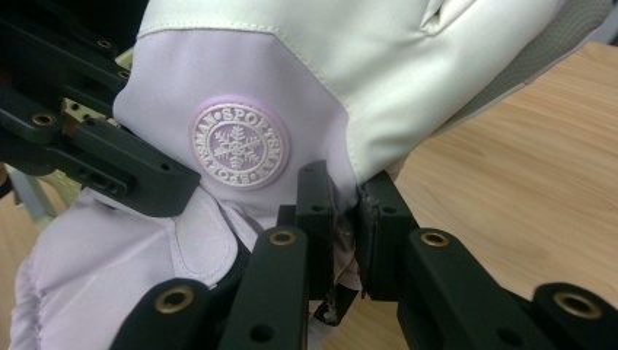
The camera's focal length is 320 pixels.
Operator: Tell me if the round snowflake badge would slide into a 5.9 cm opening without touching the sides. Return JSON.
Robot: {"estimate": true}
